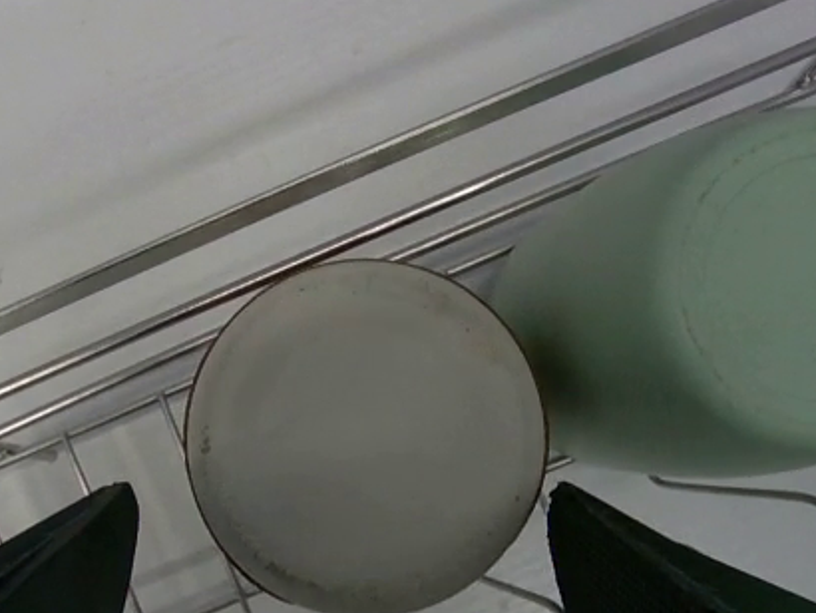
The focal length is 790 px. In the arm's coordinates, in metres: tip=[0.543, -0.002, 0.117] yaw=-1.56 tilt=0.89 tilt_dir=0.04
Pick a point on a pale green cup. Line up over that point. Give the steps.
Pale green cup: at (741, 305)
Where the gripper would land: (337, 482)
Offset right in the picture: about 0.063 m
Offset up in the picture: about 0.030 m
Picture right, in the arm's axes = (cos(yaw), sin(yaw)) = (cos(-1.56), sin(-1.56)) = (0.011, -1.000)
Picture up, in the arm's axes = (-sin(yaw), cos(yaw)) = (1.000, 0.011)
Move = offset right * picture right + offset up * picture up = 0.063 * (0.011, -1.000) + 0.030 * (1.000, 0.011) = (0.031, -0.063) m
Goal = tip + move = (0.543, -0.002) + (0.031, -0.063) = (0.574, -0.065) m
Length of the move = sqrt(0.031^2 + (-0.063)^2) = 0.070 m
Lined up before the move (within 0.02 m)? 0.070 >= 0.02, so no
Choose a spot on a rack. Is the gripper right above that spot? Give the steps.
Rack: at (46, 434)
Where the gripper would land: (337, 482)
Offset right in the picture: about -0.099 m
Offset up in the picture: about 0.004 m
Picture right, in the arm's axes = (cos(yaw), sin(yaw)) = (cos(-1.56), sin(-1.56)) = (0.011, -1.000)
Picture up, in the arm's axes = (-sin(yaw), cos(yaw)) = (1.000, 0.011)
Move = offset right * picture right + offset up * picture up = -0.099 * (0.011, -1.000) + 0.004 * (1.000, 0.011) = (0.003, 0.099) m
Goal = tip + move = (0.543, -0.002) + (0.003, 0.099) = (0.546, 0.097) m
Length of the move = sqrt(0.003^2 + 0.099^2) = 0.099 m
Lined up (within 0.02 m)? 0.099 >= 0.02, so no
